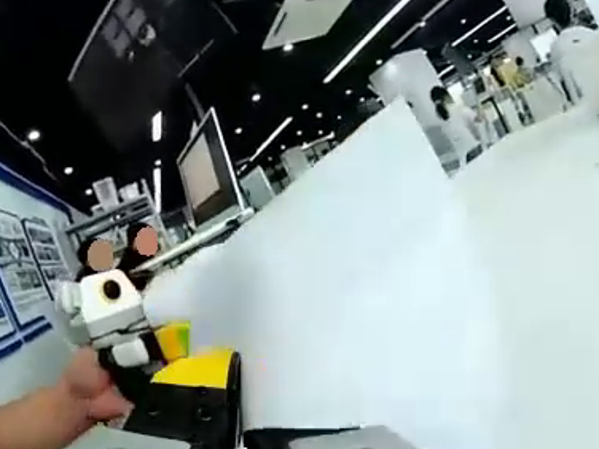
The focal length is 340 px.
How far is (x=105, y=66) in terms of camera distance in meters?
0.768

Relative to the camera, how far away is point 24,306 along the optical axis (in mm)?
1967

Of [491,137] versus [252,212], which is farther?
[491,137]

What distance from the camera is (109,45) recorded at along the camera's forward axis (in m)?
0.726

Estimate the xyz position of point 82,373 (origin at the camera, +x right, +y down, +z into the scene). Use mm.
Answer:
(-201, 152, 252)

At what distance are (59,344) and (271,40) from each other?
3686 mm

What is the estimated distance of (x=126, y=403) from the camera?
10.63 inches

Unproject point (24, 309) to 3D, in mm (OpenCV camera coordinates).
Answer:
(-2134, 752, 1951)

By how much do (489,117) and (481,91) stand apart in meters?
0.313

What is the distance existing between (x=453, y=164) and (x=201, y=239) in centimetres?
270.7

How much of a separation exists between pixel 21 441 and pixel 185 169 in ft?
2.696

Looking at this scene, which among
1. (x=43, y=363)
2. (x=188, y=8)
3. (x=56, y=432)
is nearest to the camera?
(x=56, y=432)

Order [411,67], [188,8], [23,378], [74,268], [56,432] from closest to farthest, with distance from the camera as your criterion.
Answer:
[56,432]
[188,8]
[23,378]
[74,268]
[411,67]

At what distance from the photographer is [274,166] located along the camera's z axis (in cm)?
558.0

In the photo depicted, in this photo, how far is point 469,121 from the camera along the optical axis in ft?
8.877

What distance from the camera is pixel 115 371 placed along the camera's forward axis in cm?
26.7

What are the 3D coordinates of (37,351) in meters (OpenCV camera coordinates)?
(-1.924, 1.040, 1.848)

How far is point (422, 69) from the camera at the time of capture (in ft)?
19.615

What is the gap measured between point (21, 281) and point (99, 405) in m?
2.827

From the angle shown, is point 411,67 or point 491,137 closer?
point 491,137

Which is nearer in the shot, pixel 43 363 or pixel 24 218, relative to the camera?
pixel 43 363

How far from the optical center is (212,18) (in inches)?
24.12

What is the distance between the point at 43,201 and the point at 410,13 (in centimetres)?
608.7
